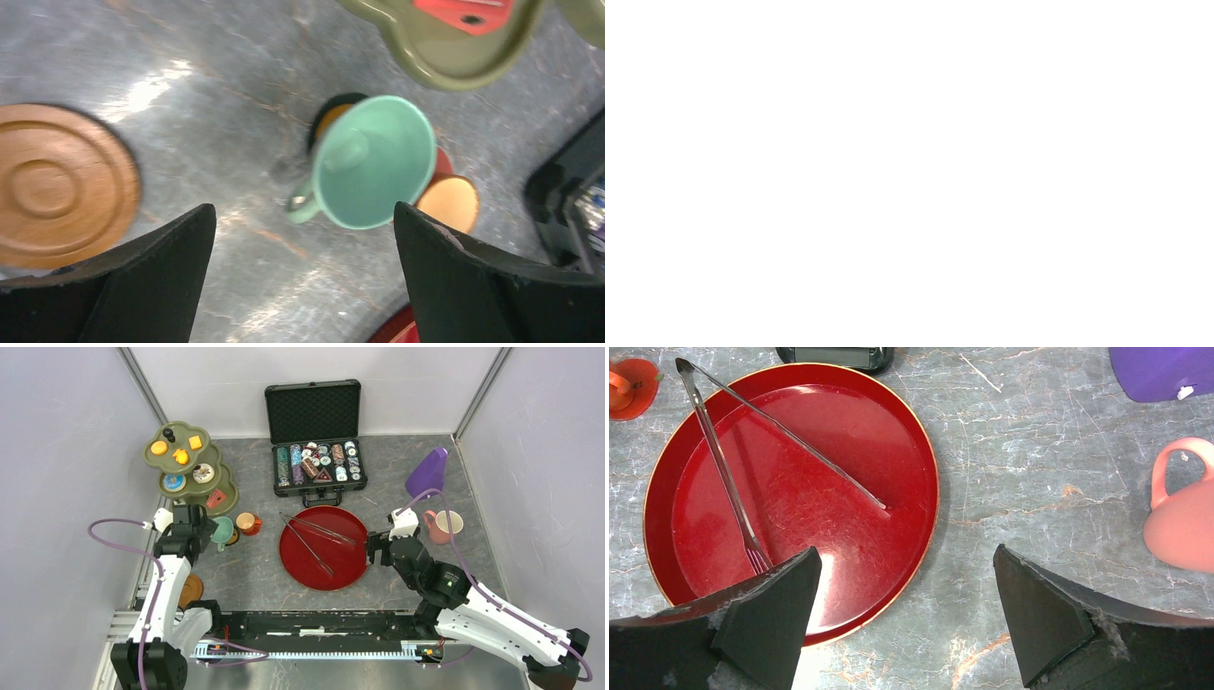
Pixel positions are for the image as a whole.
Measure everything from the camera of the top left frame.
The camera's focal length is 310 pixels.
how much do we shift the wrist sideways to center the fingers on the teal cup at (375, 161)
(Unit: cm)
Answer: 5.9 centimetres right
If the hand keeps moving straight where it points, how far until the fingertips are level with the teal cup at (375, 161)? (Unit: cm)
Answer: 9.0 centimetres
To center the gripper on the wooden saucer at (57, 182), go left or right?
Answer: left
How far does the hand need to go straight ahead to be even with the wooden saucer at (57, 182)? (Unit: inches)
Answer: 1.7 inches
